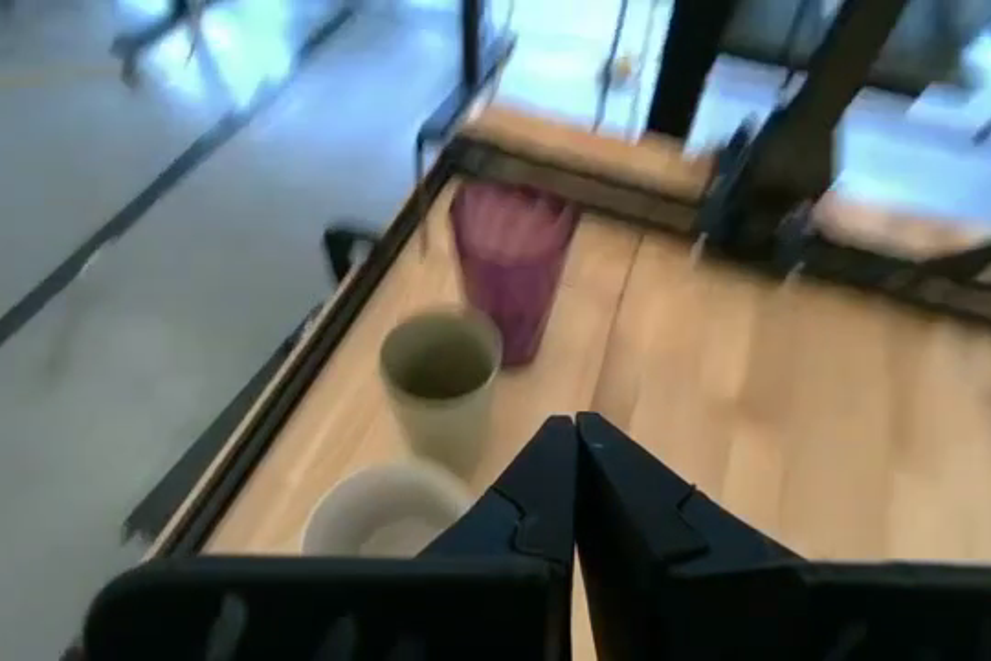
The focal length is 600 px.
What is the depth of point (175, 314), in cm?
167.4
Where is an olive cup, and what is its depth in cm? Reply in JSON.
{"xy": [441, 375], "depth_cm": 43.5}
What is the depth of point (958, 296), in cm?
65.1
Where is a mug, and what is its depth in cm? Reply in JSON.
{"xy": [386, 515], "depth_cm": 41.0}
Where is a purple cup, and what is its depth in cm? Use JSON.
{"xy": [512, 267], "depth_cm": 42.4}
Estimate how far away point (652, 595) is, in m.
0.065
